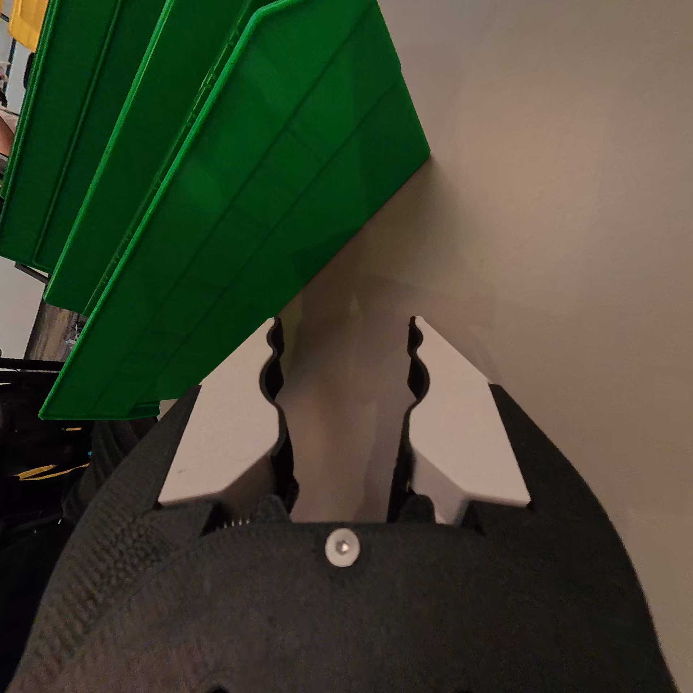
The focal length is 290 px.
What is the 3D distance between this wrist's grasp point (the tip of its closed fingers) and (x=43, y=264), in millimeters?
343

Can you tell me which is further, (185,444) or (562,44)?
(562,44)

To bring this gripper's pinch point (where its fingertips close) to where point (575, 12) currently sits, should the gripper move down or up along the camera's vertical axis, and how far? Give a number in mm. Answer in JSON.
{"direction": "up", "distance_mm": 132}

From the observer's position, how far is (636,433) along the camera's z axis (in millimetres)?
100

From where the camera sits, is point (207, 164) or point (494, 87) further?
point (494, 87)

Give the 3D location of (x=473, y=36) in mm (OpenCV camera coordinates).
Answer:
(68, -165, 155)

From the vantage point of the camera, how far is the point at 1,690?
22.9cm

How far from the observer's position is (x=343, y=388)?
0.577 ft

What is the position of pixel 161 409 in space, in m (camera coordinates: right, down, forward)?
(-0.191, 0.065, 0.300)

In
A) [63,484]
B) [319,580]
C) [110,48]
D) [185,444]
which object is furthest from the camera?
[63,484]

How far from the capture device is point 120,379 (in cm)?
18.3

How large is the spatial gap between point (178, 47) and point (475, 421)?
0.719 ft

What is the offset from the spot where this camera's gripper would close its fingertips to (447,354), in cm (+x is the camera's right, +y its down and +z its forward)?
(3.6, 1.8, -4.8)

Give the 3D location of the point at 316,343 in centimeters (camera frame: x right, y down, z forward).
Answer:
(-2.0, -0.2, 19.4)

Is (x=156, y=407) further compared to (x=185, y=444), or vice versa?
(x=156, y=407)

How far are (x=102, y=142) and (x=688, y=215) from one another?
386mm

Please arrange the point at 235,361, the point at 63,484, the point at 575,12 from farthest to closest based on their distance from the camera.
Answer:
the point at 63,484, the point at 575,12, the point at 235,361

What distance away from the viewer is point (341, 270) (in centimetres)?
18.9

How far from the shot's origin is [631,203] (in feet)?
0.358

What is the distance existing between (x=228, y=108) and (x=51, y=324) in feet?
16.957

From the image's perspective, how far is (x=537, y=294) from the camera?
12.3cm

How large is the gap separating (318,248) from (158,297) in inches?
3.55

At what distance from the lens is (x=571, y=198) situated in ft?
0.395

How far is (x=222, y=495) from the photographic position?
0.200ft

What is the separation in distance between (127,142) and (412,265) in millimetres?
178

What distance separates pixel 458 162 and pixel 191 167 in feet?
0.416

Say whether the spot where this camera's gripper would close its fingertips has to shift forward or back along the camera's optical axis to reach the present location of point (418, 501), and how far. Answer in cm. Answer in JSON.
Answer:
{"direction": "back", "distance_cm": 9.3}
